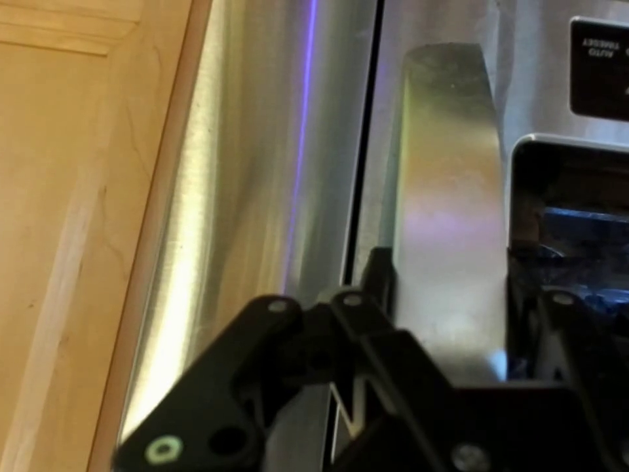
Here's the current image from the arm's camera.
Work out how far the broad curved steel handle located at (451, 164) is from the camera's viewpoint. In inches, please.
6.6 inches

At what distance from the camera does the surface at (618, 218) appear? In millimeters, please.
204 millimeters

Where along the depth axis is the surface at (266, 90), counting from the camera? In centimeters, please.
21.1 centimeters

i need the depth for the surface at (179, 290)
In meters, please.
0.191 meters

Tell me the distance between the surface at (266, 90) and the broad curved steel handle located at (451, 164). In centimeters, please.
9.0 centimeters

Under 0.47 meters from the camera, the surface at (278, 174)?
yep

